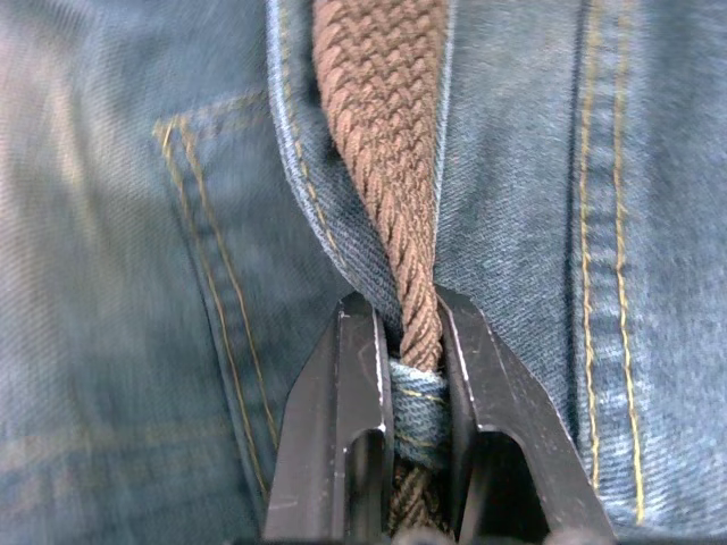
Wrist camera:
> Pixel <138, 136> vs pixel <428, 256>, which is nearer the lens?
Pixel <428, 256> is closer to the camera.
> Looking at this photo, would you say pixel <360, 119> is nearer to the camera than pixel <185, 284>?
Yes.
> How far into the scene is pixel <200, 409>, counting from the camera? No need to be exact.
Looks like 10 cm.
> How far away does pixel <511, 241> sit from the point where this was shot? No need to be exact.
10 cm or so.
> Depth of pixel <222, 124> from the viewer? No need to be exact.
12 cm or so.
